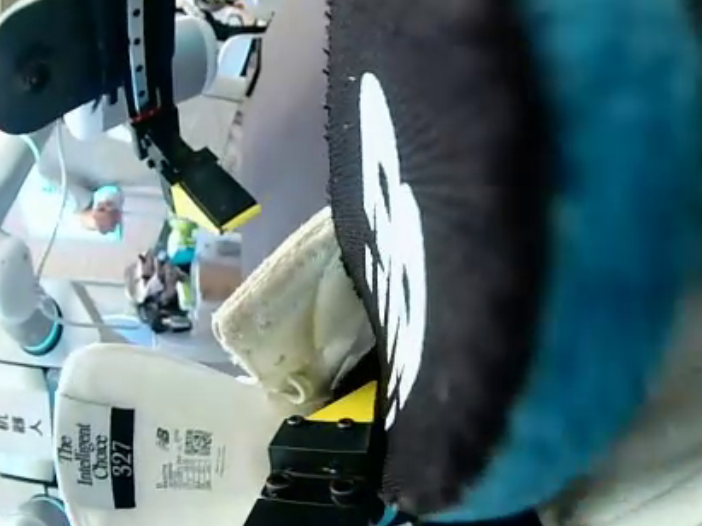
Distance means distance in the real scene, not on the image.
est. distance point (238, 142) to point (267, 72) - 389 mm.
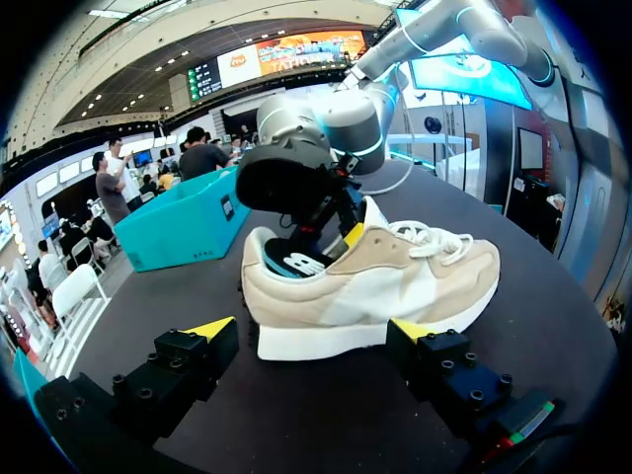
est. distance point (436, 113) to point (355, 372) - 4234 mm.
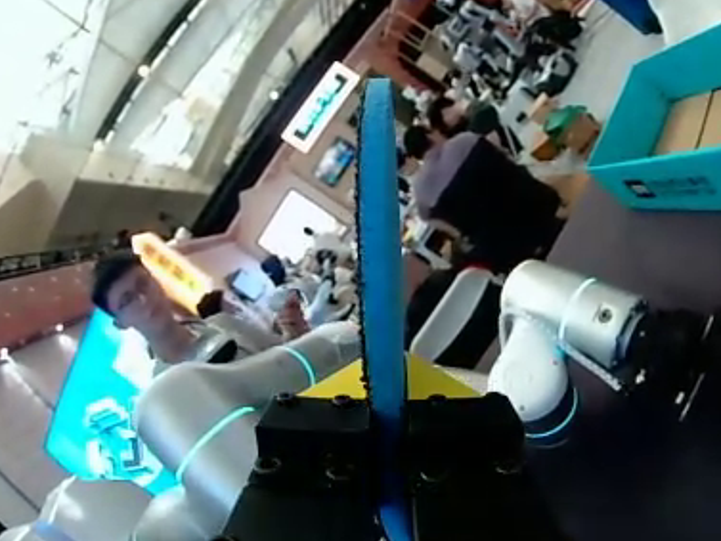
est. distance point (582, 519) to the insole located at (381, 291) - 567 mm.
